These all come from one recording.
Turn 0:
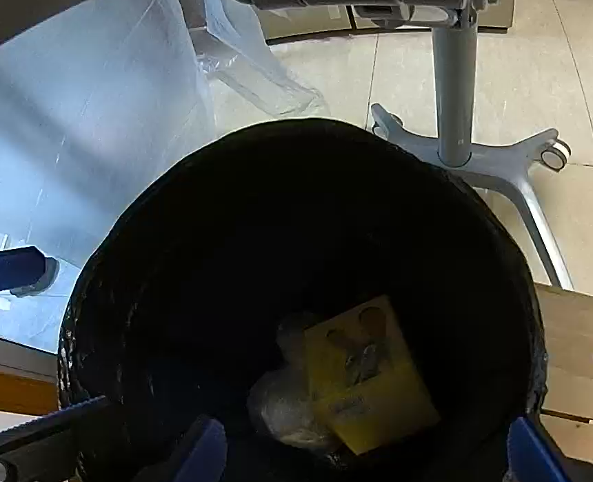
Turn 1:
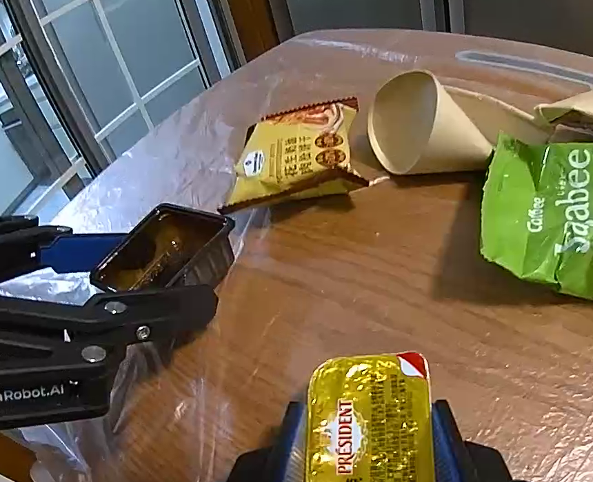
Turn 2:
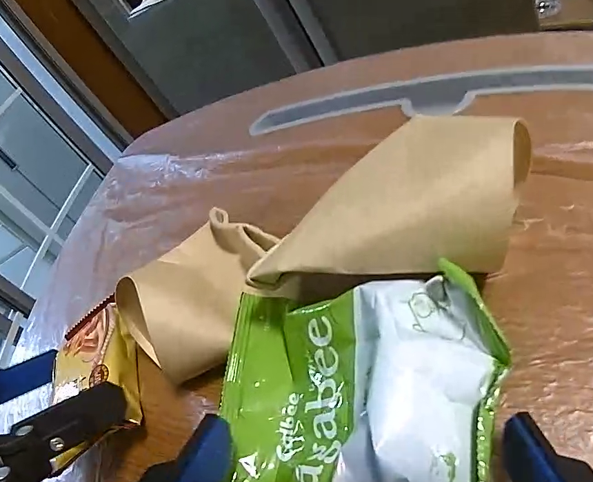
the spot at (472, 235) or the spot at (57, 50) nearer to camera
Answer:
spot at (472, 235)
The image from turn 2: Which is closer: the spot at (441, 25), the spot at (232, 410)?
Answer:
spot at (232, 410)
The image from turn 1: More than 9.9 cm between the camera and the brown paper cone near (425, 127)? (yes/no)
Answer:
Yes
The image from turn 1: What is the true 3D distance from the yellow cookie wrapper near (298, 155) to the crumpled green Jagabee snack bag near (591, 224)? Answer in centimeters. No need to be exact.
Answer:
13
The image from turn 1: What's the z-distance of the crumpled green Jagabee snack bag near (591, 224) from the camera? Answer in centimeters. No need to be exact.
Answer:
13
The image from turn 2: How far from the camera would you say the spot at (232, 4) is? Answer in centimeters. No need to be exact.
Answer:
78
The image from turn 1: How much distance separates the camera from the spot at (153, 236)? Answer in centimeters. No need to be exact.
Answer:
20
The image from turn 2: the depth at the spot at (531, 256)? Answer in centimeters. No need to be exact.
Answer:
14
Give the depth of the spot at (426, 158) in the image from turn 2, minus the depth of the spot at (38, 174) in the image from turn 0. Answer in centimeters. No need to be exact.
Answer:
-28
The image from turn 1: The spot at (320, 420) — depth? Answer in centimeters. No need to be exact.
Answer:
11
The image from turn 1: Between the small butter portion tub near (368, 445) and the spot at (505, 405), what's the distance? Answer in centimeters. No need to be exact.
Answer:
5
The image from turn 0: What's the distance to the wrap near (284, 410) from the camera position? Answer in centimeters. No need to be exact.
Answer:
32
